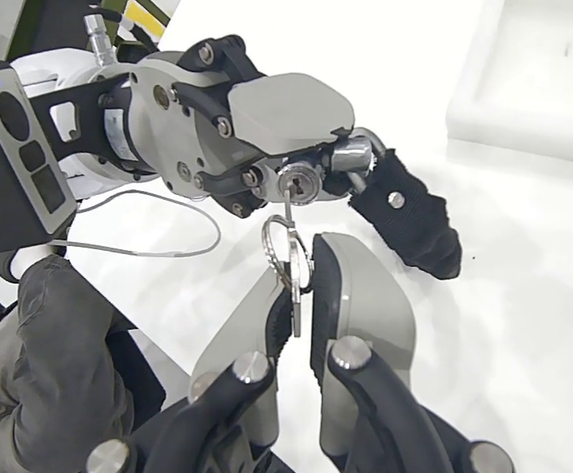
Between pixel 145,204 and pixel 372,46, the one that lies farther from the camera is pixel 145,204.
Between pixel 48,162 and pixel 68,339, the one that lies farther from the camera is pixel 68,339.
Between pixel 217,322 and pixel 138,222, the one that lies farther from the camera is pixel 138,222.
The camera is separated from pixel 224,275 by 50 centimeters.
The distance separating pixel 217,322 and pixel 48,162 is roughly 35 centimeters.
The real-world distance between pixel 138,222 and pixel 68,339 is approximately 20 centimeters.
